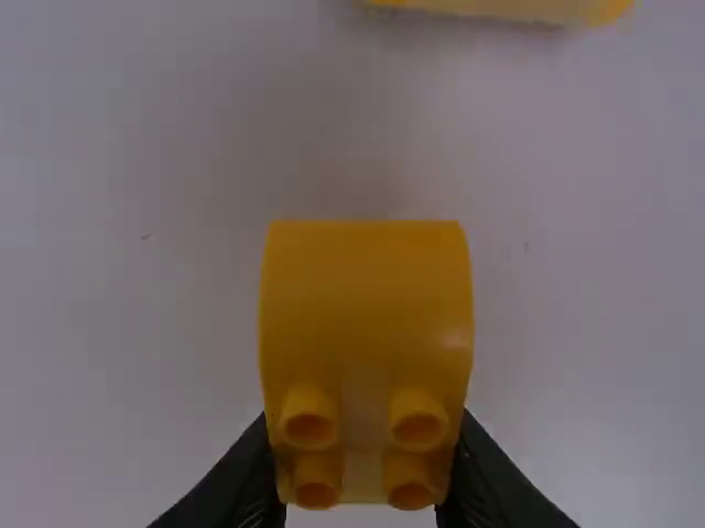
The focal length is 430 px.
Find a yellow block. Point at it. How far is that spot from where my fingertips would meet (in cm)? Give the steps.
Where the fingertips would meet: pixel (364, 424), depth ≈ 9.5 cm
Yellow block: pixel (366, 301), depth ≈ 6.3 cm
Forward = object depth - fingertip depth = 6.3 - 9.5 = -3.2 cm
Right of the fingertips ≈ 0.0 cm
Down from the fingertips ≈ -3.0 cm
Distance = √(forward² + right² + down²) = √((-3.2)² + 0.0² + (-3.0)²) = 4.4 cm
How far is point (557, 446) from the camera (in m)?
0.14
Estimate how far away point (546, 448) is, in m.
0.14
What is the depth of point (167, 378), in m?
0.12
